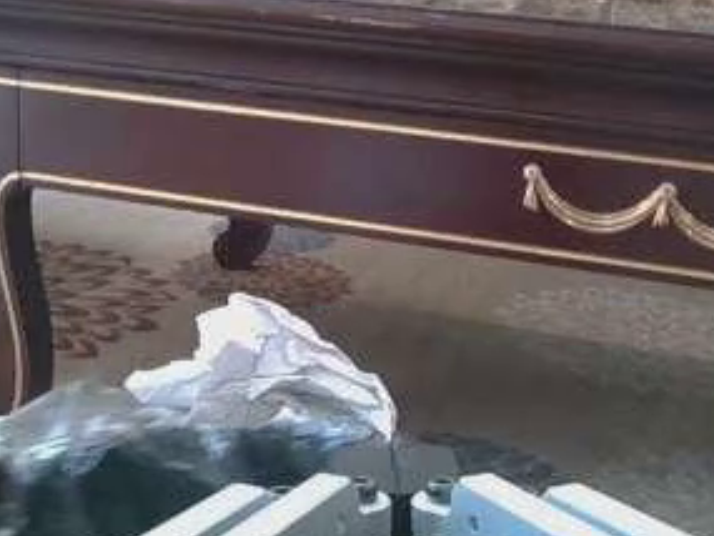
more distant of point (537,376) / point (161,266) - Point (161,266).
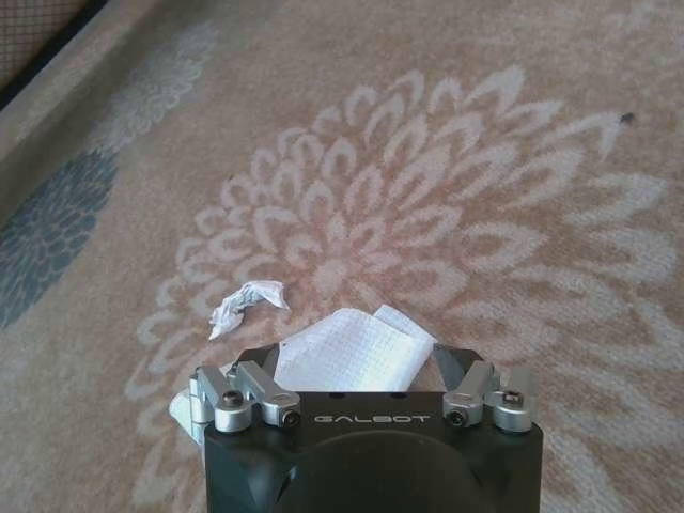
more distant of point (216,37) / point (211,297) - Point (216,37).
